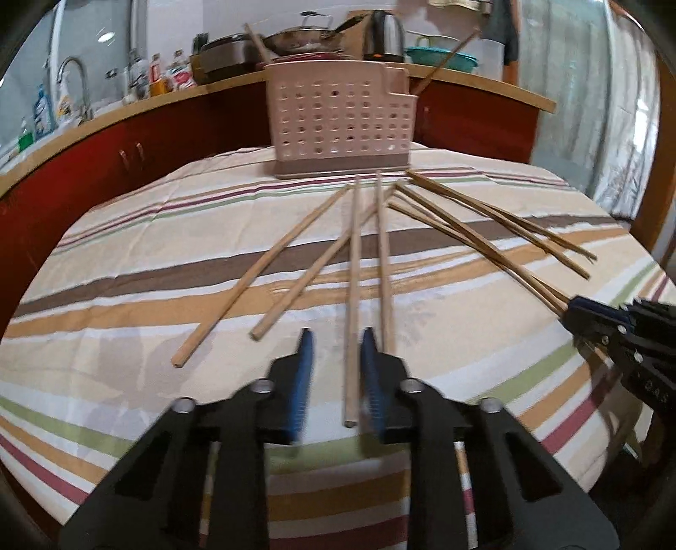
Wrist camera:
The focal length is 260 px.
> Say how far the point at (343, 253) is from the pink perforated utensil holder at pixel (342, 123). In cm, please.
About 17.8 centimeters, straight-line.
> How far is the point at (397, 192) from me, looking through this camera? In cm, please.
Maybe 26.7 centimeters.
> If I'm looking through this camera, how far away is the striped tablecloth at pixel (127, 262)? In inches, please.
About 7.3 inches.
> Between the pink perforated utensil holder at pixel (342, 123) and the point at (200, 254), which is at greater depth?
The pink perforated utensil holder at pixel (342, 123) is deeper.
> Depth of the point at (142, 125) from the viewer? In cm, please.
It's roughly 50.1 centimeters from the lens.
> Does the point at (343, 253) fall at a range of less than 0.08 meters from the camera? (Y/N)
N.
